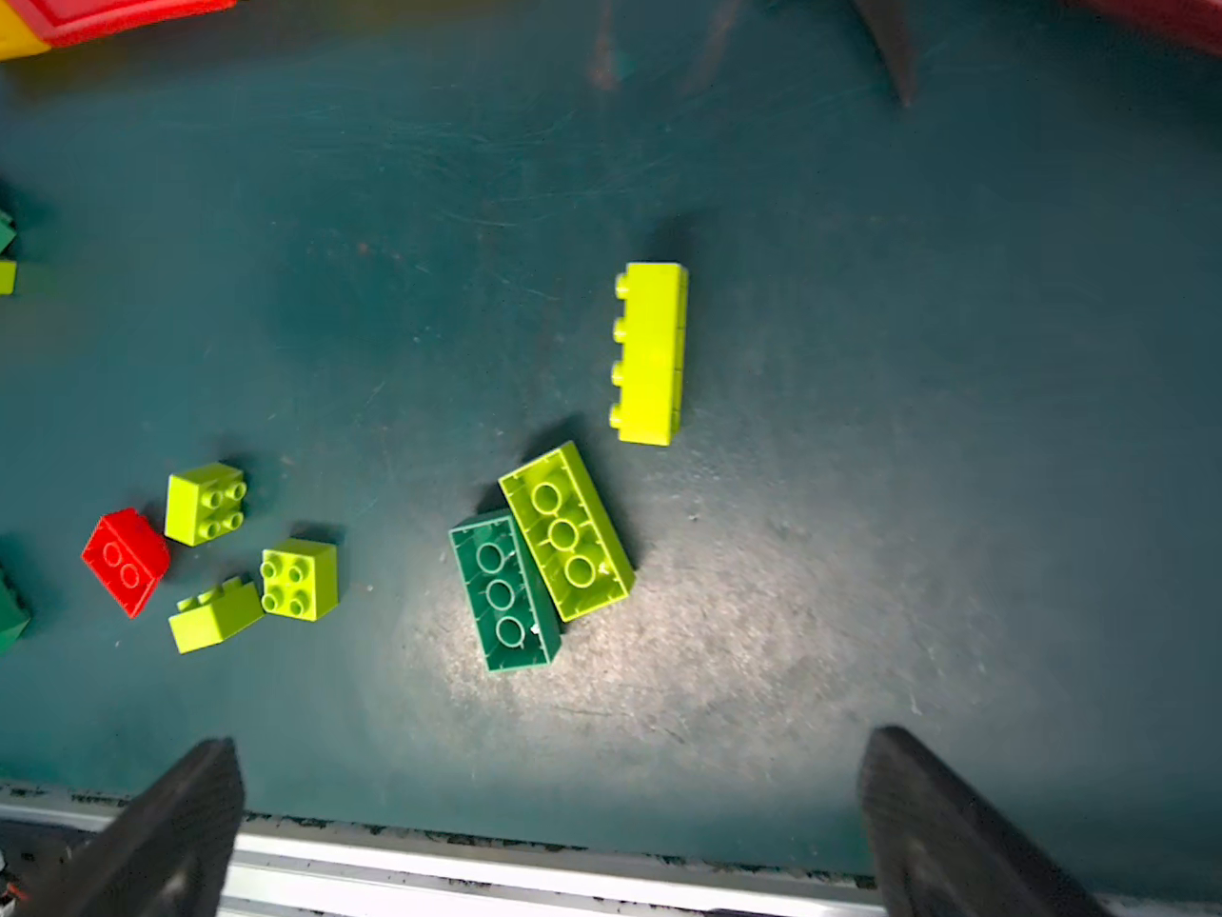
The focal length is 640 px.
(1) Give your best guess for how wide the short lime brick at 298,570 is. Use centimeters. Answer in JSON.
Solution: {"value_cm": 3.8}
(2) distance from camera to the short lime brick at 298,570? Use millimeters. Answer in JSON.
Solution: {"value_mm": 318}
